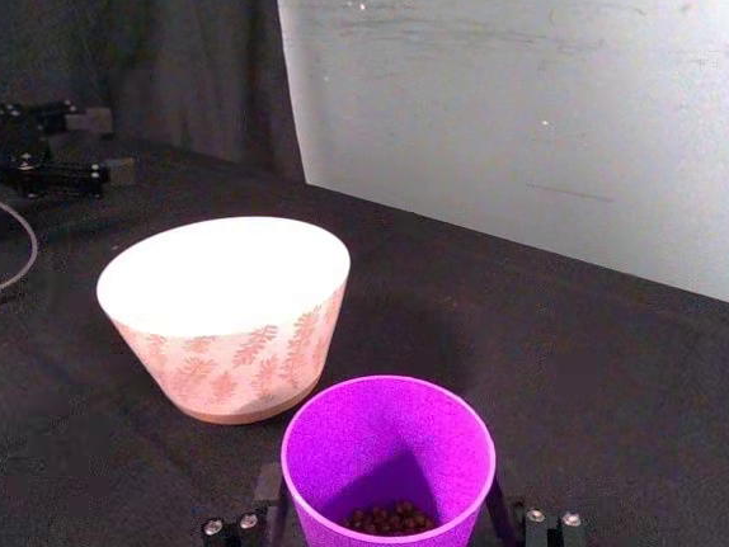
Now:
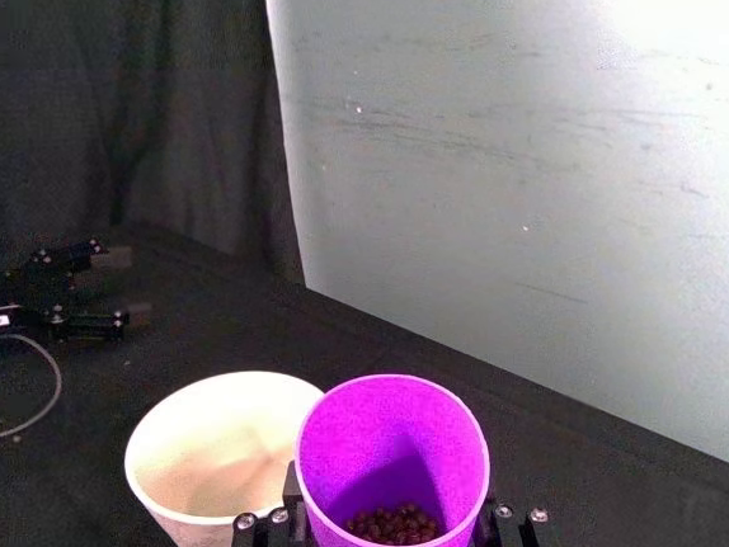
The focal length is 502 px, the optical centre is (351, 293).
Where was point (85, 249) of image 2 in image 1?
[59, 108]
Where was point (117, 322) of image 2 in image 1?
[94, 174]
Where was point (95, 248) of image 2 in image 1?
[71, 107]
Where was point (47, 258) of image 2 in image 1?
[15, 111]
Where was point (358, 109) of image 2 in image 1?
[362, 6]
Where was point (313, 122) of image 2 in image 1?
[313, 27]
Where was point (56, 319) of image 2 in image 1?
[24, 165]
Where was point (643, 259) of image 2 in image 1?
[676, 143]
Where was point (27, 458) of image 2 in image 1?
[5, 329]
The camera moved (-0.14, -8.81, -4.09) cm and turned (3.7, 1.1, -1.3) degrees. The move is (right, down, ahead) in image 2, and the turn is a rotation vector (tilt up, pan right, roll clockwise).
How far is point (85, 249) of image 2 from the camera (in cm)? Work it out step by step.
Same point in image 1: (59, 108)
Lens distortion: small
With the camera's turn undone = (59, 108) rotated by (-3.7, -1.1, 1.3) degrees = (56, 136)
Shift in y = 136 - 249 = -113 px
Pixels from centre = 136 - 293 = -157 px
Depth = (focal length * move down - pixels from centre * move ahead) / shift = (502 * (-8.81) - (-157) * (-4.09)) / (-113) = (-4422.62 - 642.13) / (-113) = -5064.75 / (-113) = 44.8 cm
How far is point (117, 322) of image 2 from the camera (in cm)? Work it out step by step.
Same point in image 1: (94, 174)
Lens distortion: small
With the camera's turn undone = (94, 174) rotated by (-3.7, -1.1, 1.3) degrees = (88, 201)
Shift in y = 201 - 322 = -121 px
Pixels from centre = 201 - 293 = -92 px
Depth = (focal length * move down - pixels from centre * move ahead) / shift = (502 * (-8.81) - (-92) * (-4.09)) / (-121) = (-4422.62 - 376.28) / (-121) = -4798.9 / (-121) = 39.7 cm
